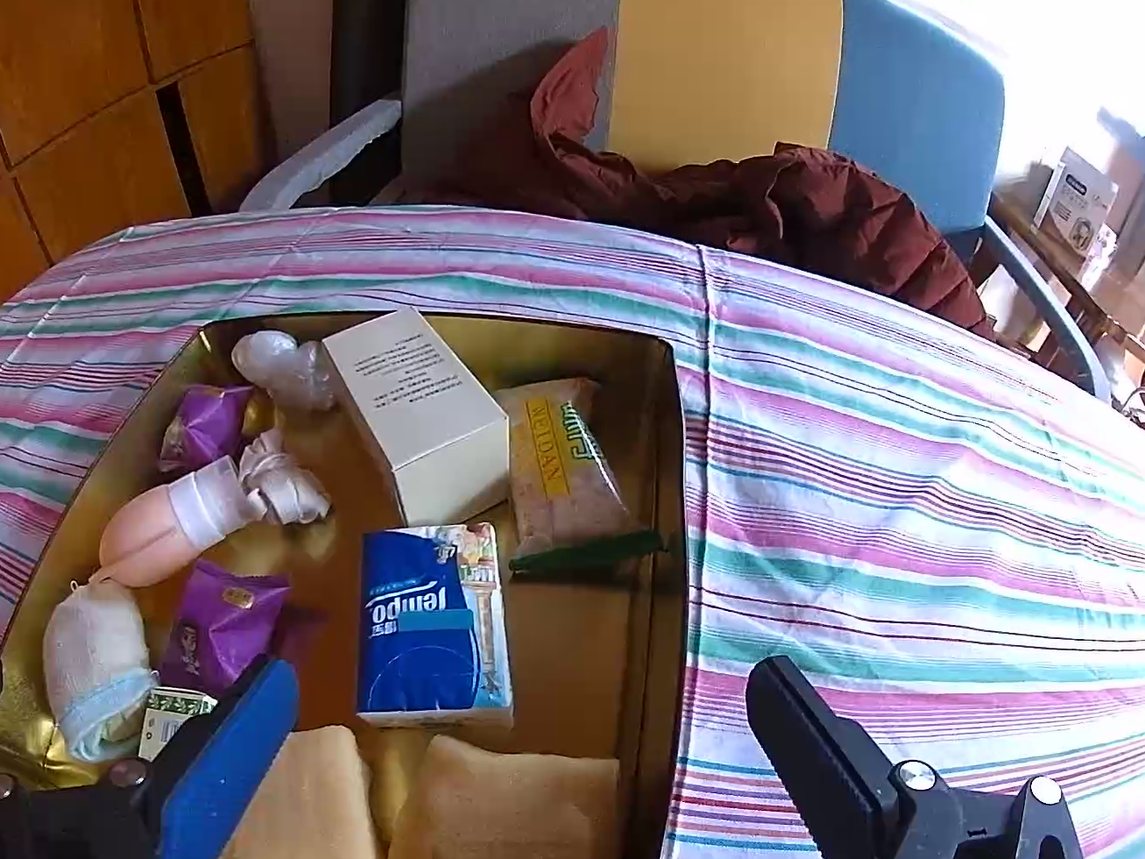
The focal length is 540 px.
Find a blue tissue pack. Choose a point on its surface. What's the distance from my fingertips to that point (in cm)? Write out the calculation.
Where the fingertips would meet: at (525, 647), depth ≈ 12.9 cm
Blue tissue pack: at (434, 660), depth ≈ 17.4 cm
Ahead = object depth - fingertip depth = 17.4 - 12.9 = 4.5 cm
Right of the fingertips ≈ -3.0 cm
Down from the fingertips ≈ 1.8 cm
Total distance = √(ahead² + right² + down²) = √(4.5² + (-3.0)² + 1.8²) = 5.7 cm
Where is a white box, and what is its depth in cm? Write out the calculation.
Position in the image: (434, 430)
Edges: (367, 443), (481, 385)
Size in pixels = √((481 - 367)² + (443 - 385)²) = 128 px
Actual size ≈ 5.2 cm
Depth = focal length × actual size / size in pixels = 540 × 5.2 / 128 = 21.9 cm
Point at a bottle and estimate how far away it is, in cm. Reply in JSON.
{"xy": [157, 534], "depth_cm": 19.9}
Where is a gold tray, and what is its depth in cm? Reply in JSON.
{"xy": [600, 644], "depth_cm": 21.4}
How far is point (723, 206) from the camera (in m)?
0.589
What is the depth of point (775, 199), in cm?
49.4
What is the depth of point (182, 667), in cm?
17.6
